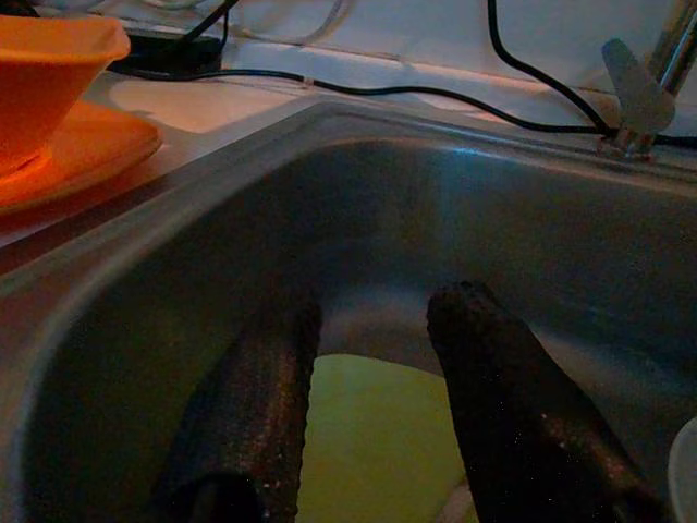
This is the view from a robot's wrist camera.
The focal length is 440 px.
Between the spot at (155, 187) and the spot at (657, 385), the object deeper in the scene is the spot at (657, 385).
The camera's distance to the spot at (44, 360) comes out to 124mm.
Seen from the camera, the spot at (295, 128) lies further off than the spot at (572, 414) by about 271mm.
